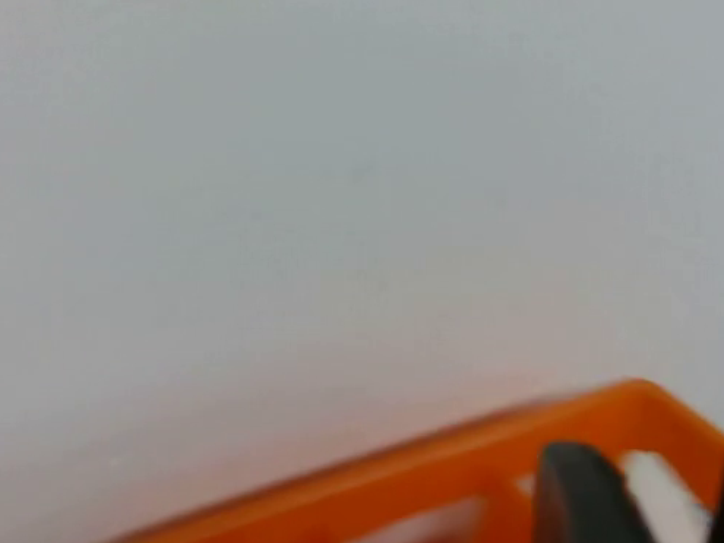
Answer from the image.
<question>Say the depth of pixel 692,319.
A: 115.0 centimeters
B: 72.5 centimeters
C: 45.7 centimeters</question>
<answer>C</answer>
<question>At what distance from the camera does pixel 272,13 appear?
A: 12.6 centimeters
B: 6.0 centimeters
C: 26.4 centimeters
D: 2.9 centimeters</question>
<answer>C</answer>
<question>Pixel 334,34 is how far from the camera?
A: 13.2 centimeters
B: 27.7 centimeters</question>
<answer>B</answer>
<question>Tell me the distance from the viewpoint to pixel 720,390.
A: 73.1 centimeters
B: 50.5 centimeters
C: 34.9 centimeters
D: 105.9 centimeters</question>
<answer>B</answer>
